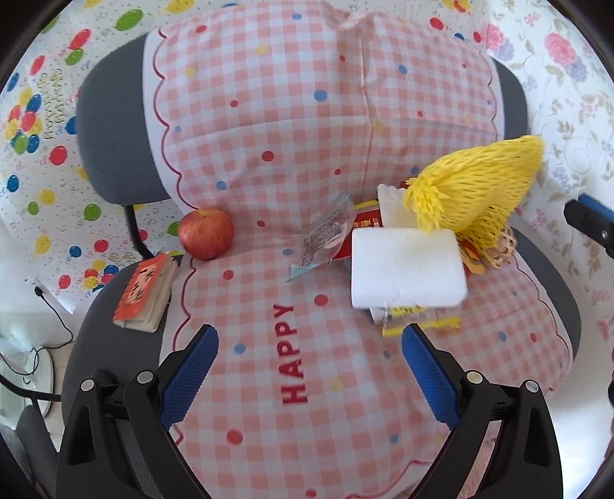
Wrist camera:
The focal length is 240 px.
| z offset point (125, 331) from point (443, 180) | 2.3 inches |
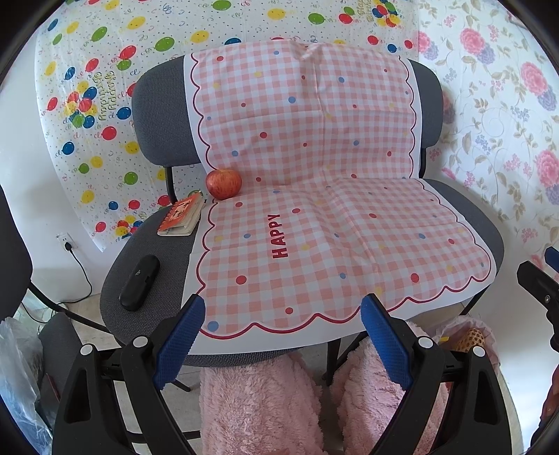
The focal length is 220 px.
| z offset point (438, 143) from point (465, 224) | 10.8 inches |
